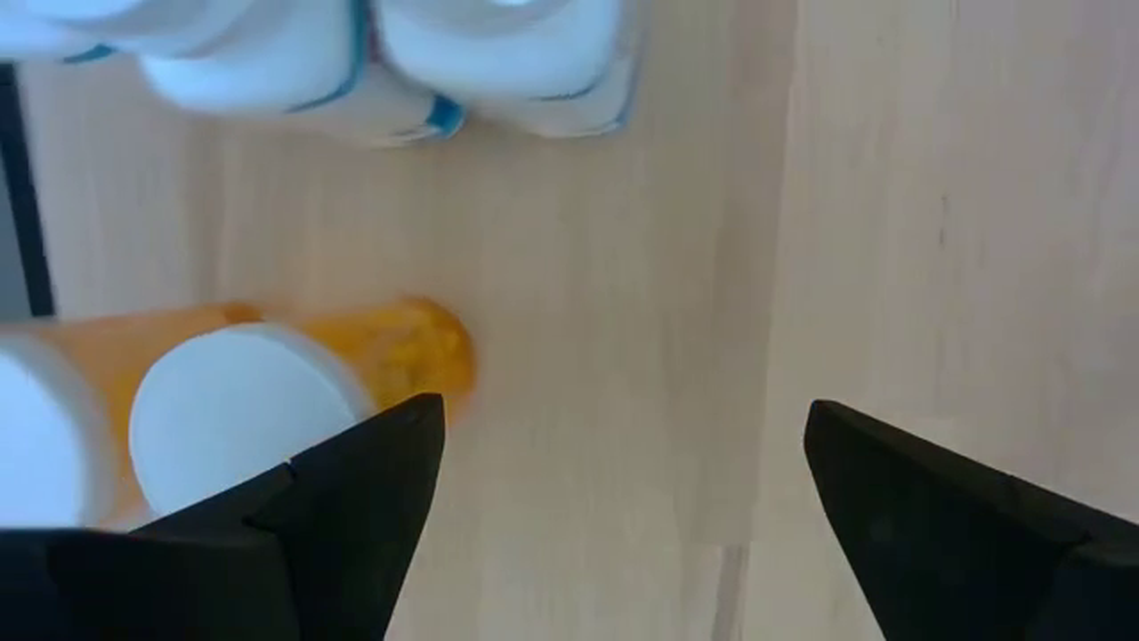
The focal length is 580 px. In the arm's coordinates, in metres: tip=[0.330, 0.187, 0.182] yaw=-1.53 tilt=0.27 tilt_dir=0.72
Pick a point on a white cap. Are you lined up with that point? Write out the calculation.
White cap: at (251, 394)
Going straight down, the gripper lands at: (642, 377)
Gap right in the picture: about -0.061 m
Gap up in the picture: about 0.010 m, after correcting for the viewing angle (in raw pixels, the point is below the landing spot)
Picture right, in the arm's axes = (cos(yaw), sin(yaw)) = (cos(-1.53), sin(-1.53)) = (0.041, -0.999)
Picture up, in the arm's axes = (-sin(yaw), cos(yaw)) = (0.999, 0.041)
Move = gap right * picture right + gap up * picture up = -0.061 * (0.041, -0.999) + 0.010 * (0.999, 0.041) = (0.007, 0.061) m
Target = tip + move = (0.330, 0.187) + (0.007, 0.061) = (0.337, 0.248) m
Length of the move = sqrt(0.007^2 + 0.061^2) = 0.061 m
Lined up (within 0.02 m)? 0.061 >= 0.02, so no
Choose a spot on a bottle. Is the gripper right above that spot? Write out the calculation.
Bottle: at (531, 59)
Going straight down, the gripper lands at: (642, 377)
Gap right in the picture: about -0.013 m
Gap up in the picture: about 0.061 m
Picture right, in the arm's axes = (cos(yaw), sin(yaw)) = (cos(-1.53), sin(-1.53)) = (0.041, -0.999)
Picture up, in the arm's axes = (-sin(yaw), cos(yaw)) = (0.999, 0.041)
Move = gap right * picture right + gap up * picture up = -0.013 * (0.041, -0.999) + 0.061 * (0.999, 0.041) = (0.060, 0.015) m
Target = tip + move = (0.330, 0.187) + (0.060, 0.015) = (0.390, 0.202) m
Length of the move = sqrt(0.060^2 + 0.015^2) = 0.062 m
Lined up (within 0.02 m)? 0.062 >= 0.02, so no
